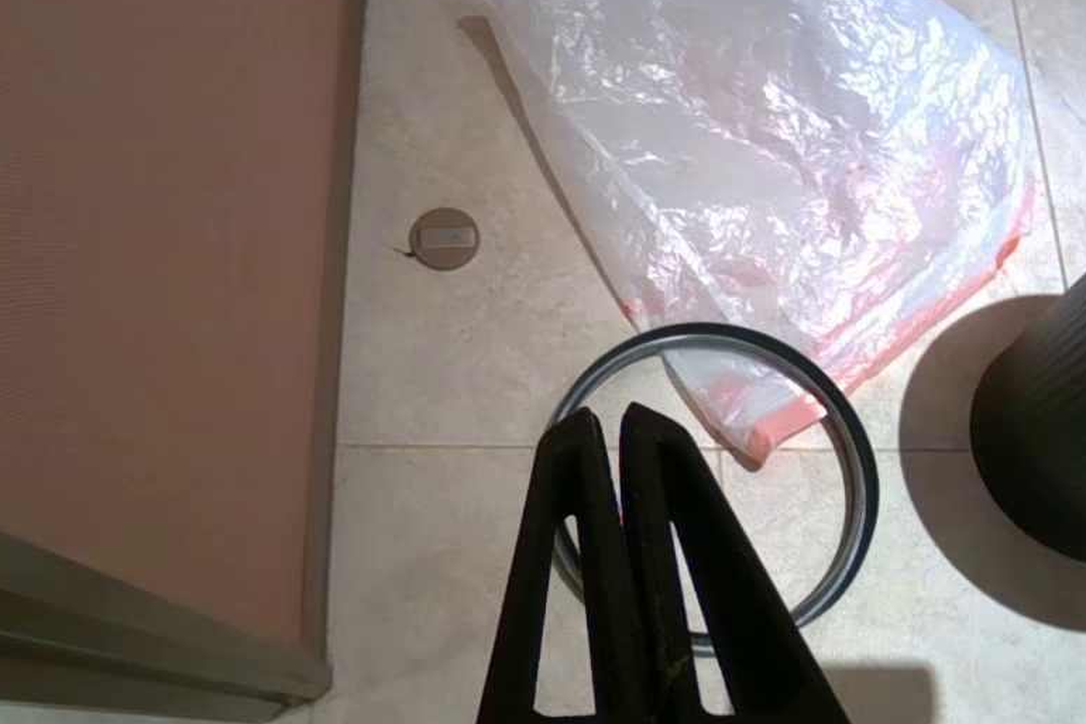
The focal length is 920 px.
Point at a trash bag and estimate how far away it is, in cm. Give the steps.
Position in the image: (776, 105)
Edges: (553, 175), (1030, 175)
Apparent size = 1030 - 553 = 477 px
Physical size ≈ 41.1 cm
Distance from the camera = focal length · physical size / apparent size = 920 · 41.1 / 477 = 79.3 cm
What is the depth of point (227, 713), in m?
0.56
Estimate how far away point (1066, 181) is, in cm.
78.5
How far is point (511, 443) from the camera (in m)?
0.73
